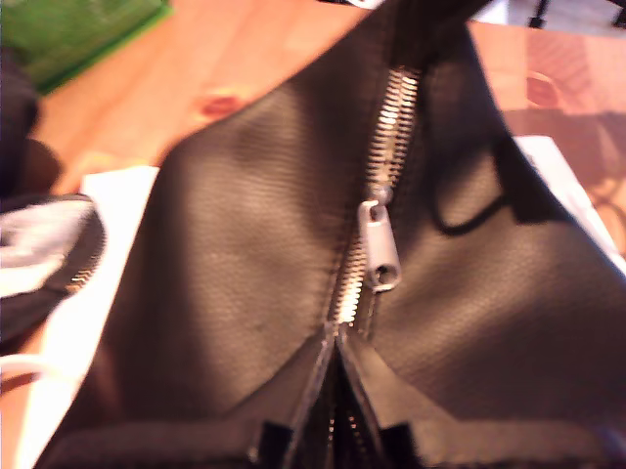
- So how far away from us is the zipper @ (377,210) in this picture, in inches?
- ~5.4 in
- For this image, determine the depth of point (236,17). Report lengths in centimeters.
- ~38.8 cm
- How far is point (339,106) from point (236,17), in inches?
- ~11.7 in
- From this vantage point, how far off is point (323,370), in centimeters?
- ~10.4 cm
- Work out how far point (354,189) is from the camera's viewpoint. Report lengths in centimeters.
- ~14.1 cm
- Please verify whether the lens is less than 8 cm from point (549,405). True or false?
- false
